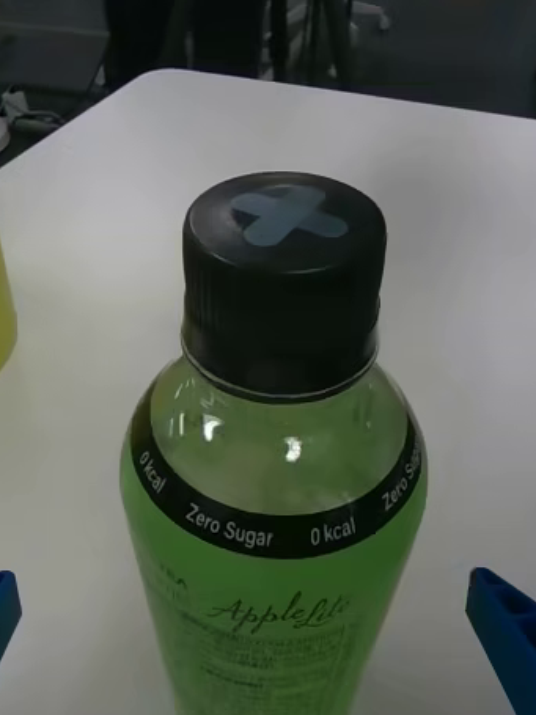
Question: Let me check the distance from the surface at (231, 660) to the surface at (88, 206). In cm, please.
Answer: The distance is about 46.2 cm.

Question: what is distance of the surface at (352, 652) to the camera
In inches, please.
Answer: About 5.2 in from the camera.

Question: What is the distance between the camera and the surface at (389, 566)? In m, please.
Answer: Around 0.113 m.

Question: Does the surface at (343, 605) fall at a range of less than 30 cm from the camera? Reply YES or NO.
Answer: YES.

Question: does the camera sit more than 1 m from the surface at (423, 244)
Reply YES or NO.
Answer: NO.

